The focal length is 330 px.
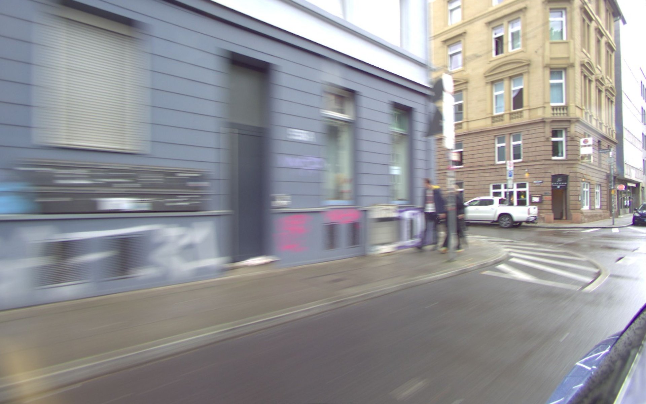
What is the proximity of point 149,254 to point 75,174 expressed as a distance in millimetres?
1434

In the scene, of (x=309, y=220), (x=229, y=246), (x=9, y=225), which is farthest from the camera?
(x=309, y=220)

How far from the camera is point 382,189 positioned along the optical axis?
863cm

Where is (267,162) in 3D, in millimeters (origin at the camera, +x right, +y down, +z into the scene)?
(-1031, -701, 6741)

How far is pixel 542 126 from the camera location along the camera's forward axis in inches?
855

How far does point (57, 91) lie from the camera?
4.58m

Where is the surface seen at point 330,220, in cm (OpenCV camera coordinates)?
(26, 47, 743)

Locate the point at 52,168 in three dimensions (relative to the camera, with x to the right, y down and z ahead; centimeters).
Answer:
(-341, -37, 428)

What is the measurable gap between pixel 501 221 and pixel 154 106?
19.7m

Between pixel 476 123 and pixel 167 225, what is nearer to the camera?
pixel 167 225

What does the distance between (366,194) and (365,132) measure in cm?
146

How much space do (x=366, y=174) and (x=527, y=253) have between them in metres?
5.45

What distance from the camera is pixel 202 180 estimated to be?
5.51 m

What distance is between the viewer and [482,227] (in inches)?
742

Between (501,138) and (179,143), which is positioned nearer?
(179,143)

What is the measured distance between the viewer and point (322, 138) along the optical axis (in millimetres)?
7331

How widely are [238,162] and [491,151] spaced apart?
2281 centimetres

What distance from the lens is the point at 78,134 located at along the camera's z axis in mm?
4735

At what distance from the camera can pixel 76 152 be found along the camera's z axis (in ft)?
14.8

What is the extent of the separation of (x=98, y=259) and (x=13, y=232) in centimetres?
96

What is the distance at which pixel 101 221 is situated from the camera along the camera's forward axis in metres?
4.67

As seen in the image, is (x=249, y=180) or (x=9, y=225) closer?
(x=9, y=225)

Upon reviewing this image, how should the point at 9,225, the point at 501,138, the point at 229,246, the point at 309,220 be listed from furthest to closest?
the point at 501,138 > the point at 309,220 > the point at 229,246 > the point at 9,225
